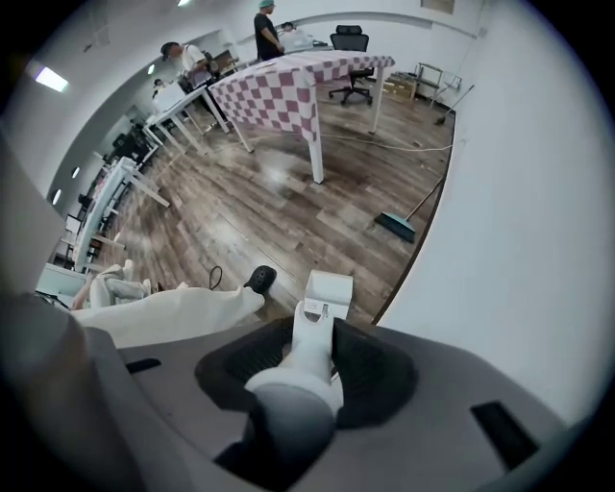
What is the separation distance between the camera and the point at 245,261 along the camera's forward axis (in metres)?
0.933

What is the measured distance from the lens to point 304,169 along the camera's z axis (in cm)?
110.4

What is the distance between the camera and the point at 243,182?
1.177 metres

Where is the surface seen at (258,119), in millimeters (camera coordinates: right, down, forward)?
(-318, -864, 742)

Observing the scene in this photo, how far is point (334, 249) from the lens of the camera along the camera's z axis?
0.868m

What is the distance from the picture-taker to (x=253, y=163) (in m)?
1.238

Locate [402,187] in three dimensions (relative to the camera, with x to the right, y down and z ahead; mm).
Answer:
(716, -469, 924)

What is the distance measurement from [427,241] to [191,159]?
9.167 ft

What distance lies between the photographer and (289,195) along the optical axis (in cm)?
104.2

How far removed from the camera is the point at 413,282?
613mm

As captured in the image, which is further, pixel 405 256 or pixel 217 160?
pixel 217 160

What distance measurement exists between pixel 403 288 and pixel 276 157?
1439mm

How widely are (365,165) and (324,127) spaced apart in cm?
73.2

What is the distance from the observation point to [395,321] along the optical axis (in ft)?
1.857

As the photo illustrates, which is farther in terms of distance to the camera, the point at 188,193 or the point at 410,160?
the point at 188,193

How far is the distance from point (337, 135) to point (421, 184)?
90.4cm

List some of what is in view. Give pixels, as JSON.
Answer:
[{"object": "white handle", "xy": [310, 360]}]

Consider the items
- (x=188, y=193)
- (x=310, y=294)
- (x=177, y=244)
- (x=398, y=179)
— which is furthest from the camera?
(x=188, y=193)
